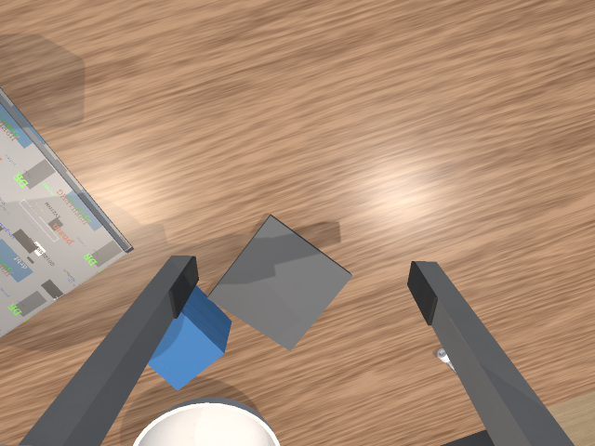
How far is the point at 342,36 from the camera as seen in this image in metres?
0.190

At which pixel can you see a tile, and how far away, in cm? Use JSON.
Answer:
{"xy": [280, 283], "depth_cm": 21.3}

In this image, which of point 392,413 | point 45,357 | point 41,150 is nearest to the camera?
point 41,150

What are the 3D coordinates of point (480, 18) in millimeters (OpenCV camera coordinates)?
(118, -133, 196)

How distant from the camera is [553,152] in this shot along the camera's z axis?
0.718 feet

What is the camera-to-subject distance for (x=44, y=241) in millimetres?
188

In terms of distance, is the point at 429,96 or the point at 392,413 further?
the point at 392,413

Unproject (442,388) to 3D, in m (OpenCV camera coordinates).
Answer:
(0.122, 0.139, 0.252)

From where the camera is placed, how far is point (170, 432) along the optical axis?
0.230 m

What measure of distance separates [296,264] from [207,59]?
0.143m

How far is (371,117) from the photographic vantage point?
202 millimetres

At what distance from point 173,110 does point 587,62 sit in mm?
281

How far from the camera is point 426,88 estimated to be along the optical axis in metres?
0.202

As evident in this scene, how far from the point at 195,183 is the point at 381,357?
0.636ft

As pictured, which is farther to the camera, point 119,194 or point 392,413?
point 392,413

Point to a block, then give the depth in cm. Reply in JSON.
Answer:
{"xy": [191, 341], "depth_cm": 18.2}

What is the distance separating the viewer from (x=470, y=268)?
232 millimetres

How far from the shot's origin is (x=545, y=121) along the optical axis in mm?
213

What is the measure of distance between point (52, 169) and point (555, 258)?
1.175ft
